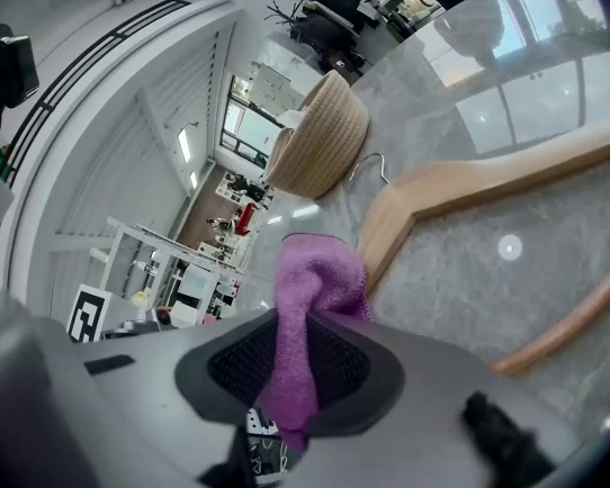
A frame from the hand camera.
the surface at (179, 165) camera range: 3157 millimetres
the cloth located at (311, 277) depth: 105 millimetres
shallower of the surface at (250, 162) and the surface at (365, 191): The surface at (365, 191)
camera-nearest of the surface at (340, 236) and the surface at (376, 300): The surface at (376, 300)
